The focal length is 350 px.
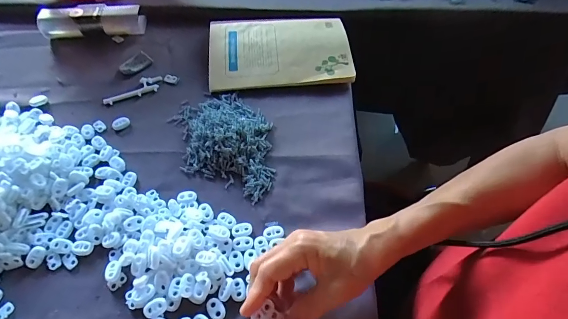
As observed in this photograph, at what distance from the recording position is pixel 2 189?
1.267 feet

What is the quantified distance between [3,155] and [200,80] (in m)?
0.255

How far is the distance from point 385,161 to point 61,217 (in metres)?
0.901

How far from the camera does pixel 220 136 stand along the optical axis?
1.423ft

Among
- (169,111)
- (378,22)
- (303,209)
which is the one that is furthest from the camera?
(378,22)

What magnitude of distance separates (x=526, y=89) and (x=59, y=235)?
786mm

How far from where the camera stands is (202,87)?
50.9 cm

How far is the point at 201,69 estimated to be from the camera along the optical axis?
52.2cm

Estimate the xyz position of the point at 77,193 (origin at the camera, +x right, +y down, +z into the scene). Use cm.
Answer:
(-24.3, 4.0, 41.3)

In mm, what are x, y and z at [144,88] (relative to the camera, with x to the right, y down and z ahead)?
(-201, -102, 505)

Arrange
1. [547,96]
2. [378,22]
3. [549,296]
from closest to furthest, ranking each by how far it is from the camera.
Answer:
[549,296], [378,22], [547,96]

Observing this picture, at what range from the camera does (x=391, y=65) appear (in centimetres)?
58.0

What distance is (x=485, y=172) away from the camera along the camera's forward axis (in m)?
0.344

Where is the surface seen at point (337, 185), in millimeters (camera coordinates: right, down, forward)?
(64, 31, 422)

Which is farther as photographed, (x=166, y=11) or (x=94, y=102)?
(x=166, y=11)

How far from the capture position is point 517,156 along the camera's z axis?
345 millimetres

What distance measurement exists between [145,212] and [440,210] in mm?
309

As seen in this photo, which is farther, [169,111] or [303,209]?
[169,111]

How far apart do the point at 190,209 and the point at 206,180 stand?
0.142 ft

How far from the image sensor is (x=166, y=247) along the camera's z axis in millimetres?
361

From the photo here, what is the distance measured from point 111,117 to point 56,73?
5.64 inches

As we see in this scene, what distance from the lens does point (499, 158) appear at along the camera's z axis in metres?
0.352

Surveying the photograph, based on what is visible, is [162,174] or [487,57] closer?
[162,174]
